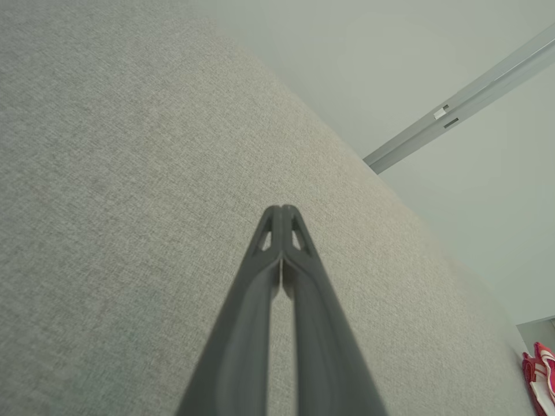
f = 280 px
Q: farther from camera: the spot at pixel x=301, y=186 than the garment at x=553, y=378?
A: No.
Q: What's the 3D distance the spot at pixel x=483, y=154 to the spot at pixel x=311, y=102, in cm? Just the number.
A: 46.4
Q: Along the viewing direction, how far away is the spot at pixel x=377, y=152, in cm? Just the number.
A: 77.3
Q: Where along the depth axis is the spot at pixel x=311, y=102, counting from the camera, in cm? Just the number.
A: 70.5
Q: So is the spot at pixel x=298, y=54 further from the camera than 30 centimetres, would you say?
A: Yes.
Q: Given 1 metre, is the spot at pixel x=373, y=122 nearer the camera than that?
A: Yes.
